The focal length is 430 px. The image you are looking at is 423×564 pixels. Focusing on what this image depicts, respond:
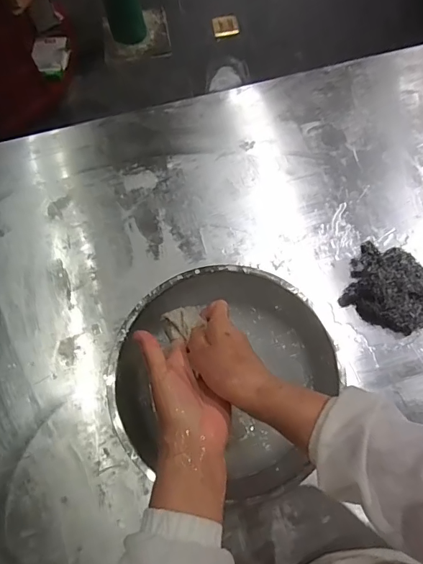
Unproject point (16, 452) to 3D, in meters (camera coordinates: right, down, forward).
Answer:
(-0.276, 0.241, 0.607)

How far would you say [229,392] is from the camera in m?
0.404

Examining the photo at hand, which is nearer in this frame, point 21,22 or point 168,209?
point 168,209

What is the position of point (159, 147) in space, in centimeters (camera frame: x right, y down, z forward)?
(-9.7, -25.0, 79.3)

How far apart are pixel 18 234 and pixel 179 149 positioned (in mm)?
324

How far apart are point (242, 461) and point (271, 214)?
402 millimetres

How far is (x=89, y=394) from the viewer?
0.640 metres

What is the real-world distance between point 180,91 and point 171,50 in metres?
0.273

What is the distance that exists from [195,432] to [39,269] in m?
0.453

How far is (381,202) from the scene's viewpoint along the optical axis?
2.420 feet

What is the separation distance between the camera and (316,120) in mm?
809

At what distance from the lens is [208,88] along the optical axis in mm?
1917

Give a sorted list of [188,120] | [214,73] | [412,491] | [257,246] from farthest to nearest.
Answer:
[214,73], [188,120], [257,246], [412,491]

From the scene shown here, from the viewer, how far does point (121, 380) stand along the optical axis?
0.534m

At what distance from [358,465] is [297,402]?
7.2 cm

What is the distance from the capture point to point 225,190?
76.0 centimetres

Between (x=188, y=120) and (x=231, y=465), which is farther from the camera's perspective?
(x=188, y=120)

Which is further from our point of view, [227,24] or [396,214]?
[227,24]

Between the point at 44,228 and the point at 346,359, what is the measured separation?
21.37 inches

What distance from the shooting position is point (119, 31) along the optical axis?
2003 millimetres

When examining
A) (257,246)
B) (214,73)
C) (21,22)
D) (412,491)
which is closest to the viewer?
(412,491)

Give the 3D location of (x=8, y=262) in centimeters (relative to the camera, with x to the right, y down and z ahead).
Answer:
(-34.3, -3.4, 72.5)

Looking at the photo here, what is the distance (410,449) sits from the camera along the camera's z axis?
0.320 meters
